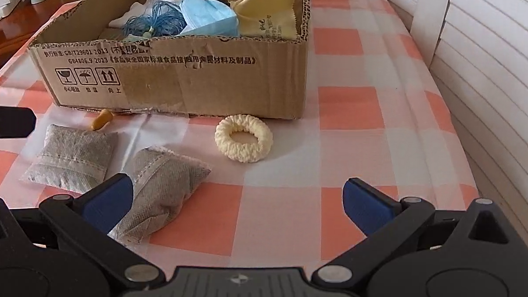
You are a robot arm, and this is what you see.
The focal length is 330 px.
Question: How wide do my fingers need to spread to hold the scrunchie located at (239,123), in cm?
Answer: 4.6 cm

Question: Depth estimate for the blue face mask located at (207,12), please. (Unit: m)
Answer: 0.299 m

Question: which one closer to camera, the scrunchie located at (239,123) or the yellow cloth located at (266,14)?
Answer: the scrunchie

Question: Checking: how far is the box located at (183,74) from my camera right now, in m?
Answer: 0.252 m

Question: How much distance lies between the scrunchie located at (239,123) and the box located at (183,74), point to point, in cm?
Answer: 6.0 cm

